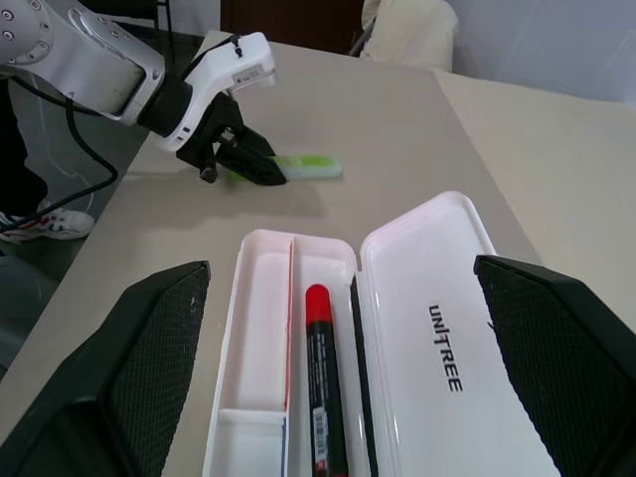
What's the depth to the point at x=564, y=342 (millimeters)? That's 69 mm.
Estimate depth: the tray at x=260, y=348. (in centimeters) Looks like 25.4 cm.
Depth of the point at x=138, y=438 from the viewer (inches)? Depth: 2.4 in.
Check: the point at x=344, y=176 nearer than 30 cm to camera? No
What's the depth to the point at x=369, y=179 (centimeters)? I'd estimate 42.6 cm.
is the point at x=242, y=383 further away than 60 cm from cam No
